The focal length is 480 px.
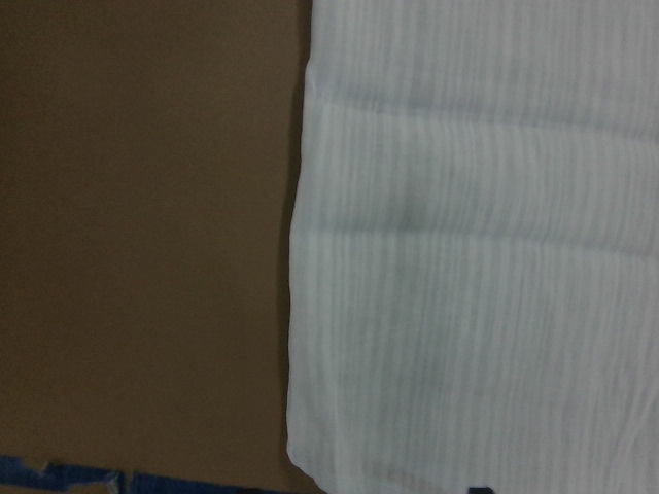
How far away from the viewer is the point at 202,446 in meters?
0.165

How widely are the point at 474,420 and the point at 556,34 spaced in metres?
0.137

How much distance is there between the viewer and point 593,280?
16.9 cm

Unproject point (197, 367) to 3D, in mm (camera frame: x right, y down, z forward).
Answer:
(-45, 40, 164)

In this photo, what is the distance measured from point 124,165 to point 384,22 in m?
0.100

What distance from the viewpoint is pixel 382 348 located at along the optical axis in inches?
6.44

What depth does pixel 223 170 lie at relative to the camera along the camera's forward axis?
0.162m

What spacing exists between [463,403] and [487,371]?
0.56 inches

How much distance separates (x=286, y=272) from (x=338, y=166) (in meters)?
0.040

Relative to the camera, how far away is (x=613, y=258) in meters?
0.169

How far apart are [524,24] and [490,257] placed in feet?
0.267

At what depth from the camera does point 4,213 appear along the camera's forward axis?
158mm

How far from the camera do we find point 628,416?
172mm

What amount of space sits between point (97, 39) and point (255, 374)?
0.406ft

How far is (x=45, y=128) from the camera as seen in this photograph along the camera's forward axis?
0.158 metres

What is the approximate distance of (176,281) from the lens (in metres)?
0.162

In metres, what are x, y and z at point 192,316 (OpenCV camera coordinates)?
(-0.047, 0.023, 0.163)

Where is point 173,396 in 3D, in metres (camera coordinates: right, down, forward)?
(-0.054, 0.050, 0.164)
